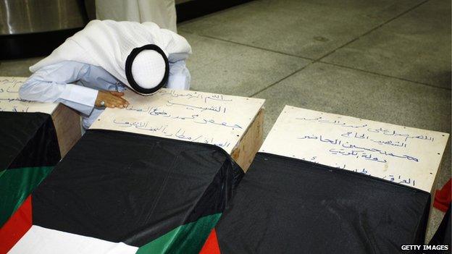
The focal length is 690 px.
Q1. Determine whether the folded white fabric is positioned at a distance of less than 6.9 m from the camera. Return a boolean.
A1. true

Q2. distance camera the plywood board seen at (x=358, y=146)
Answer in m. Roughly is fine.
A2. 2.5

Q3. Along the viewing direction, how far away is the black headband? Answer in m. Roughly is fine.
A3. 2.7

